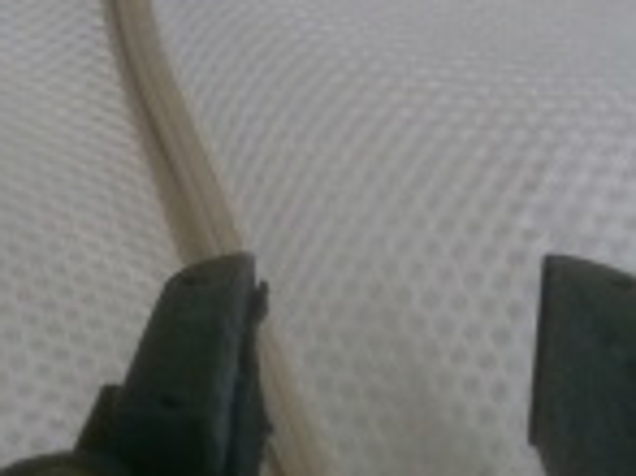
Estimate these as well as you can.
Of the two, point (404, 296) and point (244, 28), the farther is point (244, 28).
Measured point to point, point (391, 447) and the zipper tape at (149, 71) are 9.4 cm apart.
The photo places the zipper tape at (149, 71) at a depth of 19.4 cm.
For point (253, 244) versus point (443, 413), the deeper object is point (253, 244).
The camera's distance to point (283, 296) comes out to 16.3 cm.
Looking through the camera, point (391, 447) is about 14.7 cm away.
